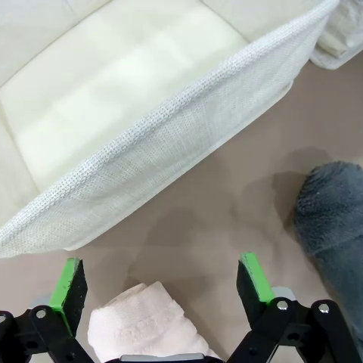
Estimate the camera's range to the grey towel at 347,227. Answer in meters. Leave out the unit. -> 0.170
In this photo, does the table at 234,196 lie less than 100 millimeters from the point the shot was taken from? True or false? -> false
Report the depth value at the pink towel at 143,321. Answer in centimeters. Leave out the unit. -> 17.1
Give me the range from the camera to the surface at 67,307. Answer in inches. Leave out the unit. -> 4.0
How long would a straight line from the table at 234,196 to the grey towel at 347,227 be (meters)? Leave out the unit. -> 0.104
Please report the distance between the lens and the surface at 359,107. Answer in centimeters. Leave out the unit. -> 24.7
